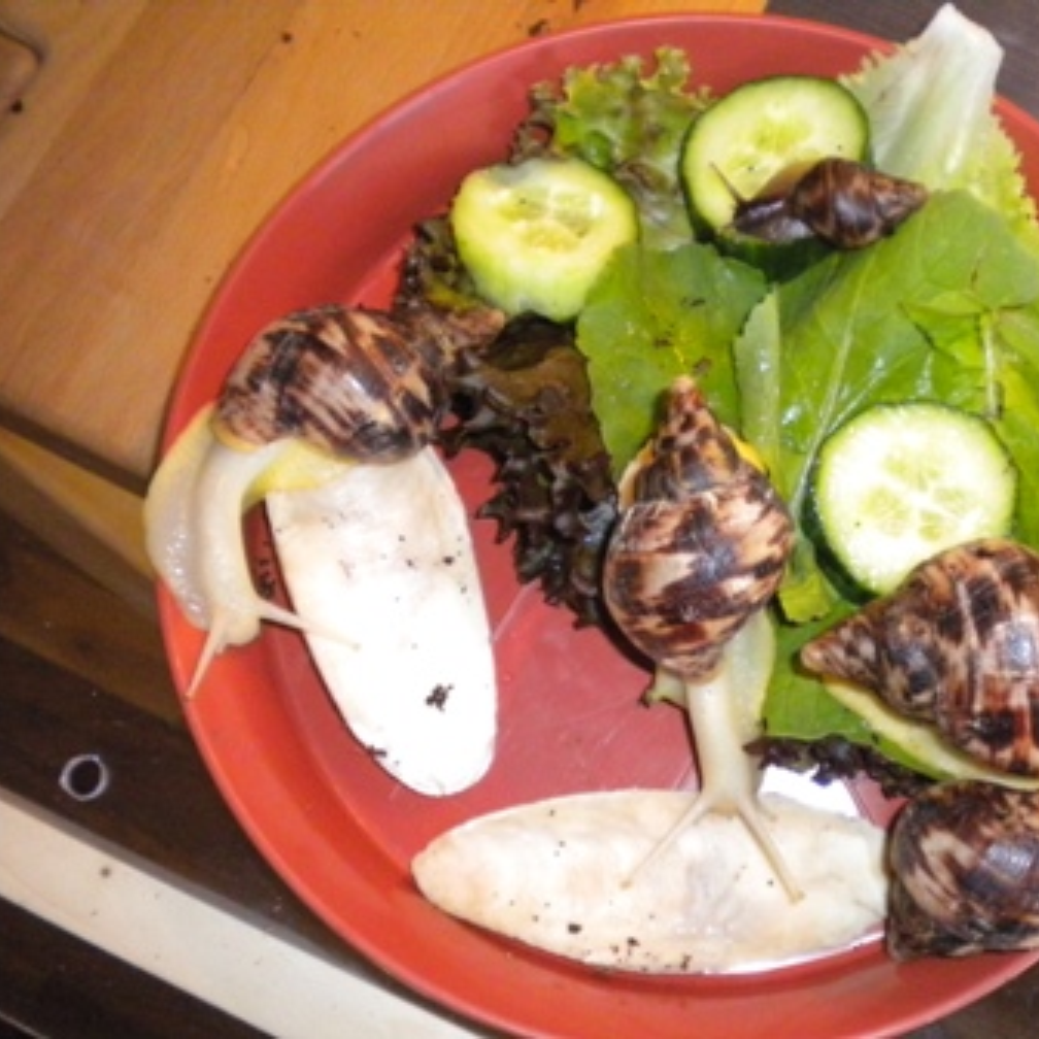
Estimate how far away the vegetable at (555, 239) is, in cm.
41.5
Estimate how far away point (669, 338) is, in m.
0.402
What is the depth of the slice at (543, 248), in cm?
41.5
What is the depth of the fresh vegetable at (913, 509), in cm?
39.2
